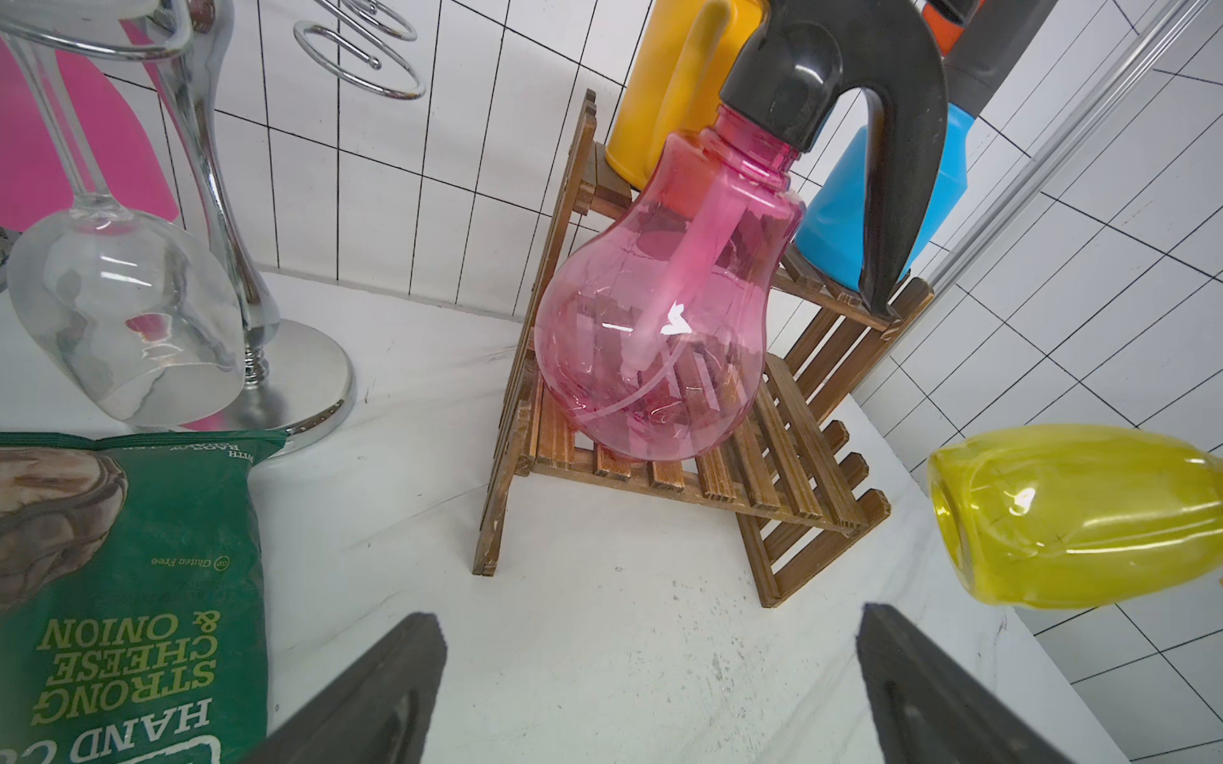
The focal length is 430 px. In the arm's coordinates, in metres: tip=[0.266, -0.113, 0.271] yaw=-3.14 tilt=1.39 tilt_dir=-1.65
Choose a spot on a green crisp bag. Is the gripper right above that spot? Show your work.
Green crisp bag: at (134, 648)
Spot straight below the gripper: below the image
Offset right in the image ≈ -0.170 m
Offset up in the image ≈ 0.047 m
Image right, in the arm's axes = (cos(yaw), sin(yaw)) = (cos(-3.14), sin(-3.14)) = (-1.000, -0.002)
Image up, in the arm's axes = (-sin(yaw), cos(yaw)) = (0.002, -1.000)
Move = offset right × image right + offset up × image up = -0.170 × (-1.000, -0.002) + 0.047 × (0.002, -1.000) = (0.170, -0.047) m
Target = tip + move = (0.266, -0.113) + (0.170, -0.047) = (0.436, -0.160) m
Distance to move = √(0.170² + (-0.047)²) = 0.176 m
Lined up (within 0.02 m)? 0.176 ≥ 0.02, so no
